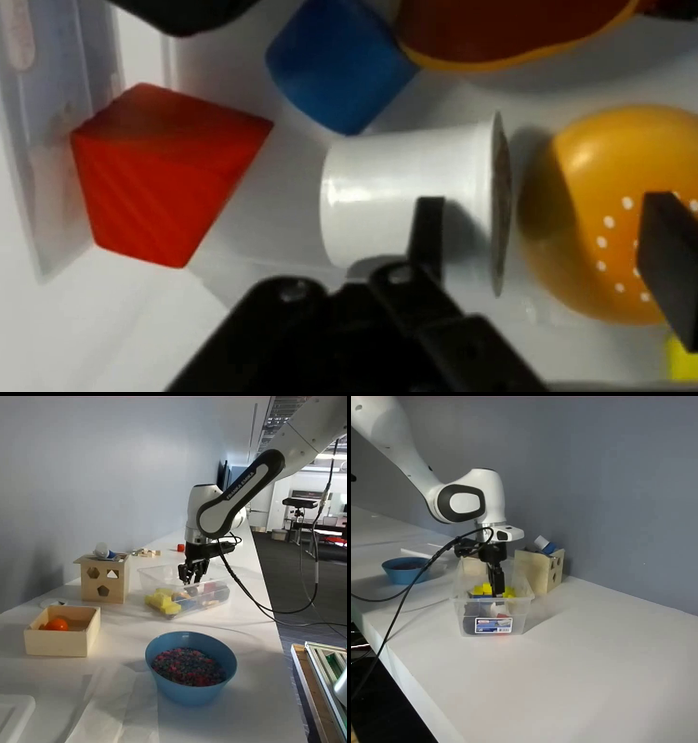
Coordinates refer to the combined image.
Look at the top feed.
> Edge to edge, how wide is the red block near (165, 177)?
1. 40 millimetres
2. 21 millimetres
1. 40 millimetres
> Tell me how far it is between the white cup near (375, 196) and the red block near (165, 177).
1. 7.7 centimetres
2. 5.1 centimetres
2. 5.1 centimetres
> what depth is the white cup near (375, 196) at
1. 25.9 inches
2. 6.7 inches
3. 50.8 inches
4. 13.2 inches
2. 6.7 inches
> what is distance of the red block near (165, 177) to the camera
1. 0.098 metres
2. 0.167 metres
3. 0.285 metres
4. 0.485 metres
2. 0.167 metres
